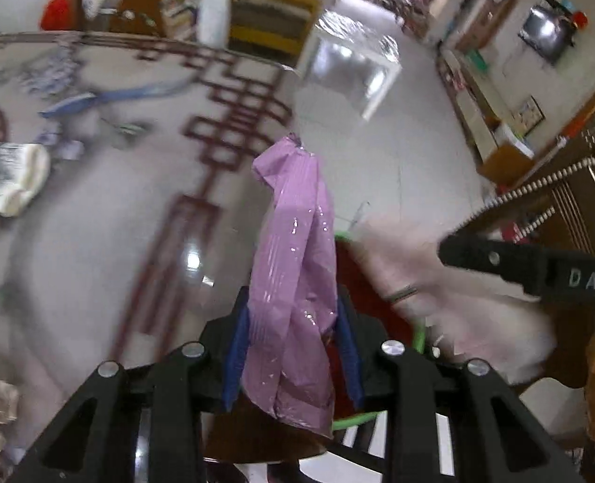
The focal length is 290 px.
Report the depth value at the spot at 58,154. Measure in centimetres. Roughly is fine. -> 22
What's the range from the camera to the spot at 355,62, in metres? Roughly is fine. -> 2.11
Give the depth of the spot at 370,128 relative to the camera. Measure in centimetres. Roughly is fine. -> 166
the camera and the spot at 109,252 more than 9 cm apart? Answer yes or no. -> Yes
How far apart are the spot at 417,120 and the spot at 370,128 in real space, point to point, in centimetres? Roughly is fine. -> 56
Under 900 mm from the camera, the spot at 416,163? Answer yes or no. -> No
